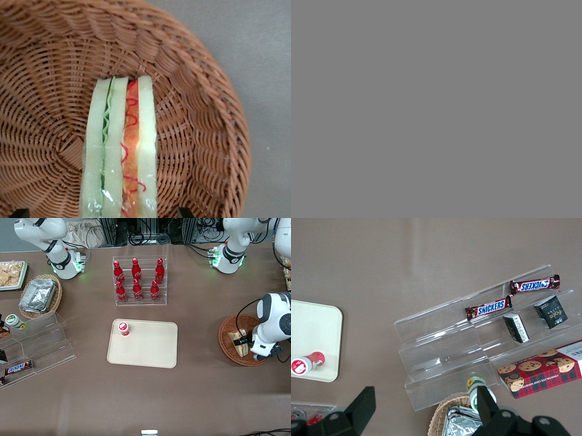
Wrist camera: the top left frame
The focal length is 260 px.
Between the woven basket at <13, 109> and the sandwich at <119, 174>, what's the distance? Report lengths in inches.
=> It's about 5.1 in.
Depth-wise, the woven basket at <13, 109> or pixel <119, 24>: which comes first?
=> Looks like pixel <119, 24>.
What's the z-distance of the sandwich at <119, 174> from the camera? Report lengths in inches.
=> The sandwich at <119, 174> sits about 6.6 in away.
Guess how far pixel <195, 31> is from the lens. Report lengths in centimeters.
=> Maybe 22.3 cm.
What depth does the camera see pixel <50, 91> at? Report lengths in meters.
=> About 0.228 m from the camera.
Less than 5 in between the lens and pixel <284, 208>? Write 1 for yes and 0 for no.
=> 0
